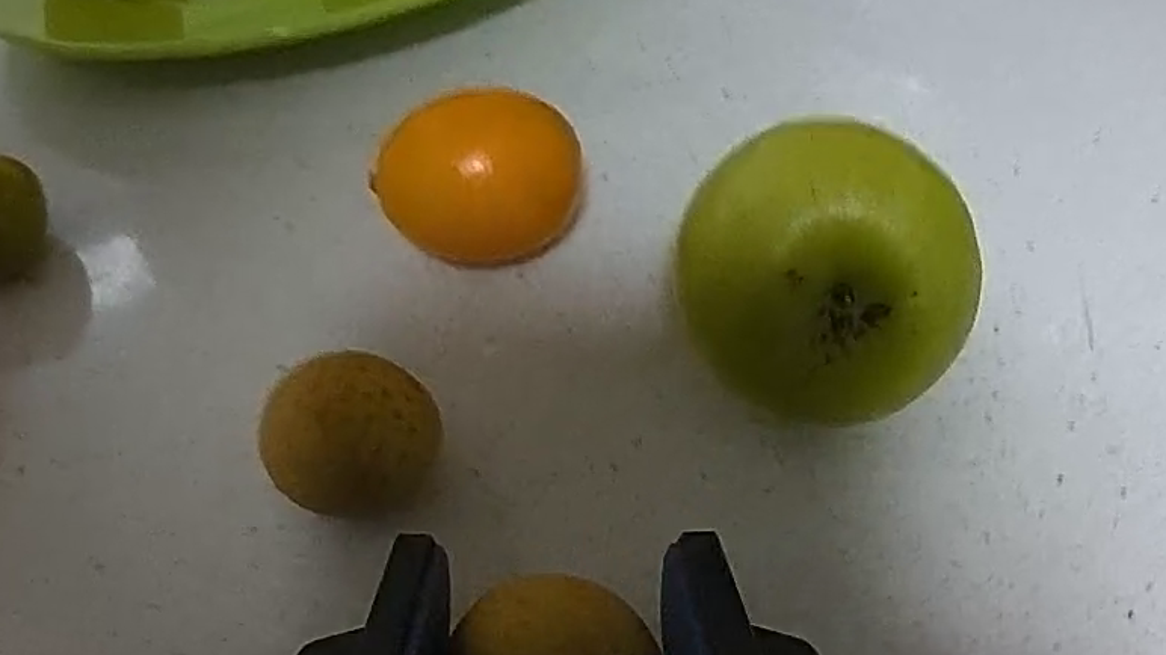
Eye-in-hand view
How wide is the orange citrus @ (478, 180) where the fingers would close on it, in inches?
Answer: Looks like 1.5 in.
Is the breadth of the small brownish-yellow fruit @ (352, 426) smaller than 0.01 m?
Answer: nope
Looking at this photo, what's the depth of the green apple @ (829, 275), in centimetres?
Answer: The camera is 12.9 cm from the green apple @ (829, 275).
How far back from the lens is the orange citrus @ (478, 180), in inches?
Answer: That's 6.3 in.
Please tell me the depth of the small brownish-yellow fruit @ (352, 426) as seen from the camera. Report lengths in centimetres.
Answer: Around 13.3 cm.
